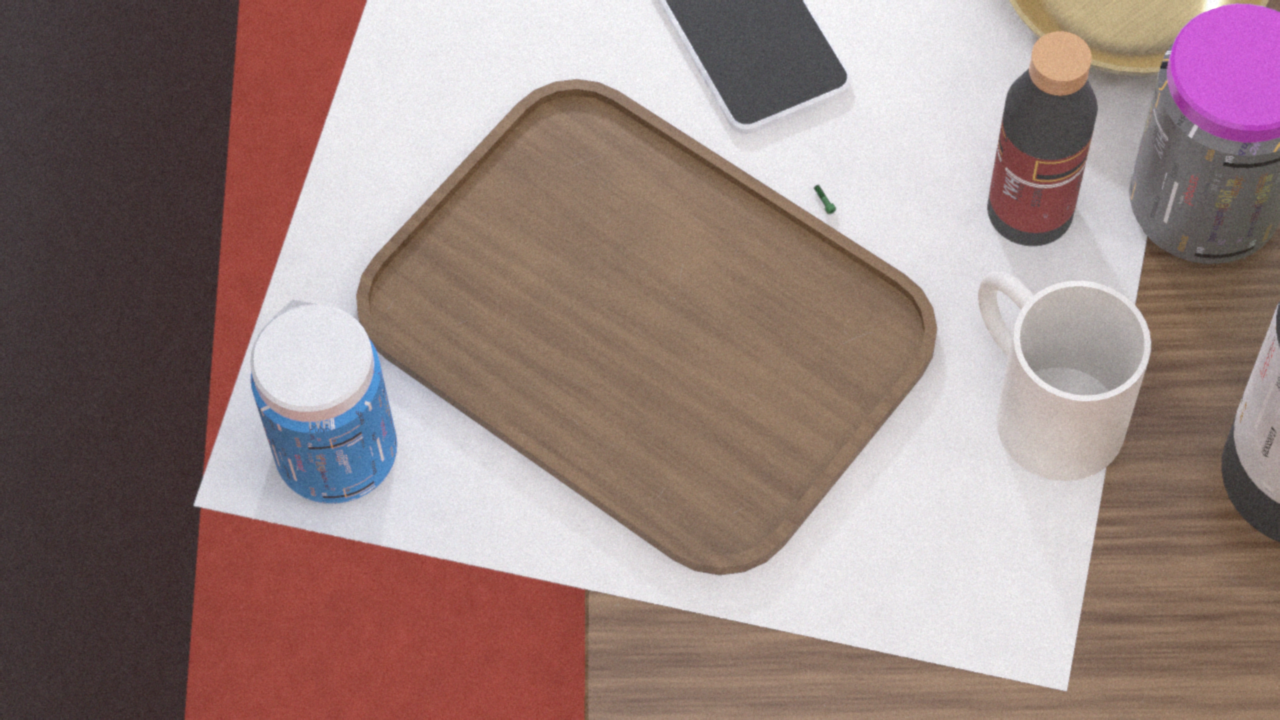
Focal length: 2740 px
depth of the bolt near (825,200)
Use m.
It's about 1.5 metres away.

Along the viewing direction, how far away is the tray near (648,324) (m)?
Roughly 1.5 metres.

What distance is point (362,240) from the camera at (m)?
Close to 1.5 metres.

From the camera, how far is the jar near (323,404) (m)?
1.3 metres, roughly.

